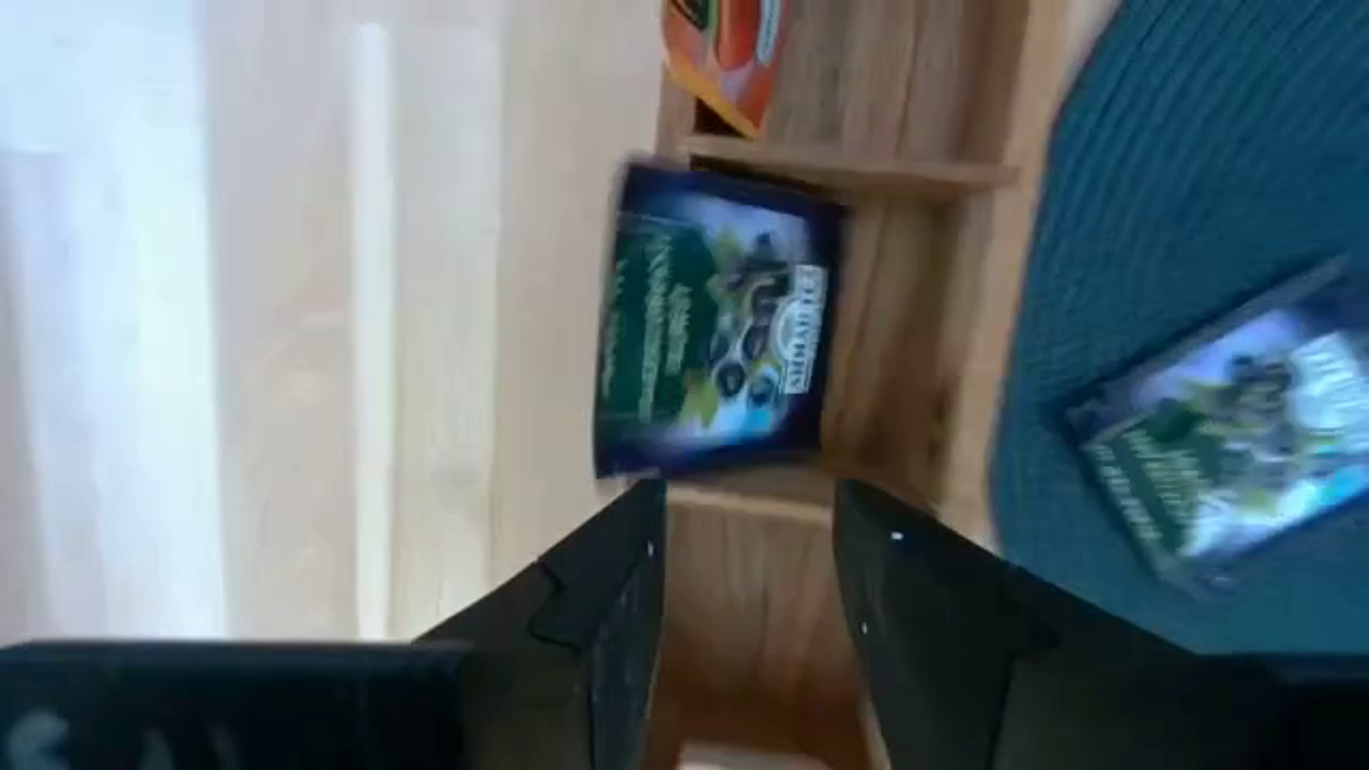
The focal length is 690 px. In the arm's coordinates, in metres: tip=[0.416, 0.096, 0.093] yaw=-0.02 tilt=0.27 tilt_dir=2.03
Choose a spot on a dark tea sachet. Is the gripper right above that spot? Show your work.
Dark tea sachet: at (717, 341)
Spot straight below the gripper: (765, 442)
Error right in the picture ≈ -0.011 m
Error up in the picture ≈ 0.026 m
Picture right, in the arm's axes = (cos(yaw), sin(yaw)) = (cos(-0.02), sin(-0.02)) = (1.000, -0.020)
Picture up, in the arm's axes = (-sin(yaw), cos(yaw)) = (0.020, 1.000)
Move = error right · picture right + error up · picture up = -0.011 · (1.000, -0.020) + 0.026 · (0.020, 1.000) = (-0.010, 0.026) m
Target = tip + move = (0.416, 0.096) + (-0.010, 0.026) = (0.406, 0.122) m
Length of the move = √((-0.010)² + 0.026²) = 0.028 m
Lined up (within 0.02 m)? 0.028 ≥ 0.02, so no
